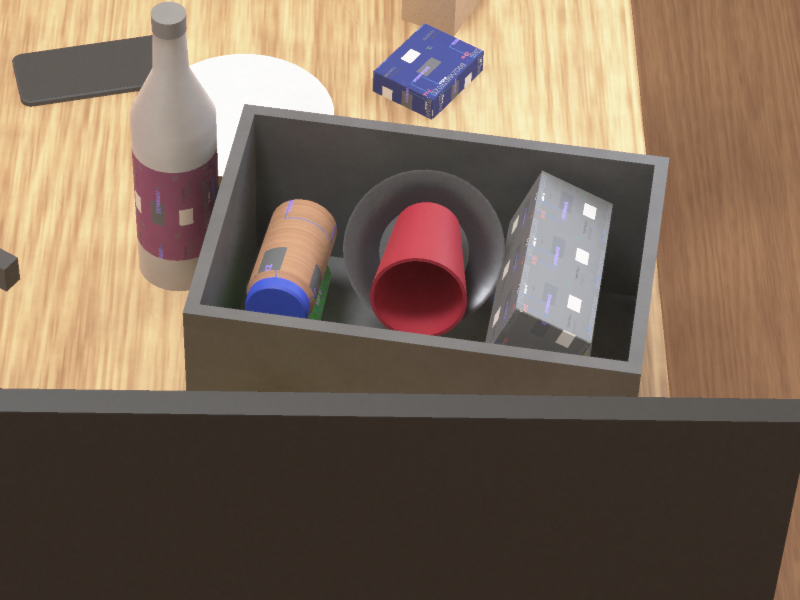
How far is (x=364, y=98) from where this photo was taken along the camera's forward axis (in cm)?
268.2

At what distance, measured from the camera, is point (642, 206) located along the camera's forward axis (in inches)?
95.20

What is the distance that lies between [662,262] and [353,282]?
1.261 meters

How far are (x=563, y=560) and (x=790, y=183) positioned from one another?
1.883 m

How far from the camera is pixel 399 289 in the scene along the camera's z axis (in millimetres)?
2328

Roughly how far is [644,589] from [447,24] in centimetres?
98.4

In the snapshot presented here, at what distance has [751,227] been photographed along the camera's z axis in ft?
11.844

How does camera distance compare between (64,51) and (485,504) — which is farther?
(64,51)

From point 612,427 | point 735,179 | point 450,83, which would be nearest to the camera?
point 612,427

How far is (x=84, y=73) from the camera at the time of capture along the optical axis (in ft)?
8.807

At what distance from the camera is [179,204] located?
241.4cm

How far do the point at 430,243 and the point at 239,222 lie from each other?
214mm

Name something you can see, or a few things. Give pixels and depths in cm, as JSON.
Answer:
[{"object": "jar", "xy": [292, 260], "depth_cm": 235.1}, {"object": "phone", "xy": [83, 71], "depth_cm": 268.6}]

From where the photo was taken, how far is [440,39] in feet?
8.872

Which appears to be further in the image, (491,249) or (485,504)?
(491,249)

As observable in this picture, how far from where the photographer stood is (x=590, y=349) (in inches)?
94.15

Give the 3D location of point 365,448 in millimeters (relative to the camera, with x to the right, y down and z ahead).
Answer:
(-23, 97, 1778)

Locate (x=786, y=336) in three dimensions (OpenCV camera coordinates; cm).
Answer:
(49.4, 4.7, 347.5)
